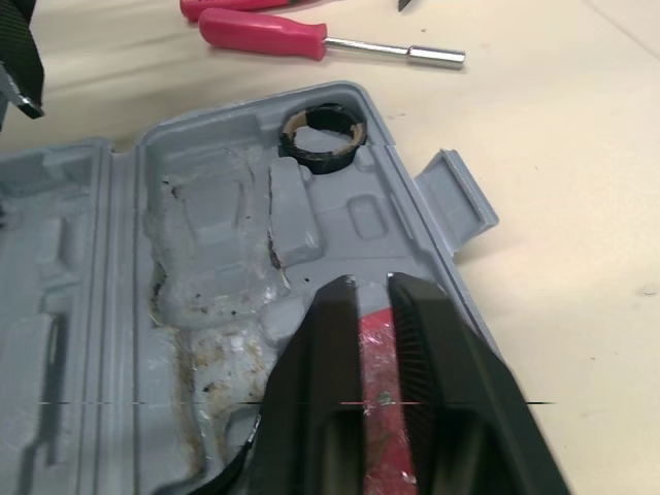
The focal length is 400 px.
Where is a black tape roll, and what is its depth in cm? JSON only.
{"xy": [335, 118], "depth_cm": 21.5}
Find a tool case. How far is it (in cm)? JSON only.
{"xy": [166, 263], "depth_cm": 17.9}
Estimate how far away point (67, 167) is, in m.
0.203
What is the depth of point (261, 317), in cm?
16.1
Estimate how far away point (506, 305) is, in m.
0.171
